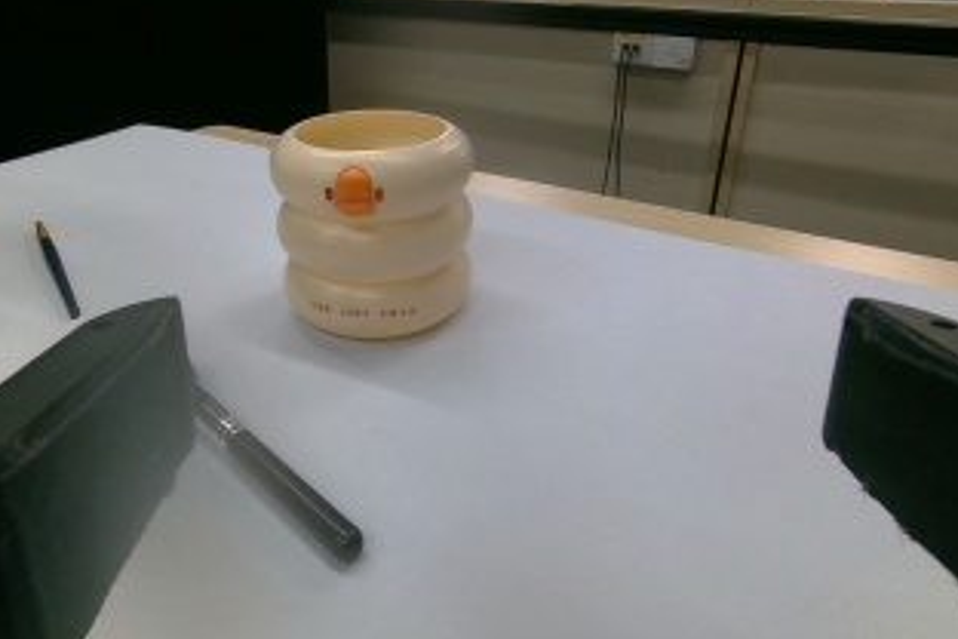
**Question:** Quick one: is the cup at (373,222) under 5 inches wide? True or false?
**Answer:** true

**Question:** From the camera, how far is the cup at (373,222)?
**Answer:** roughly 0.306 metres

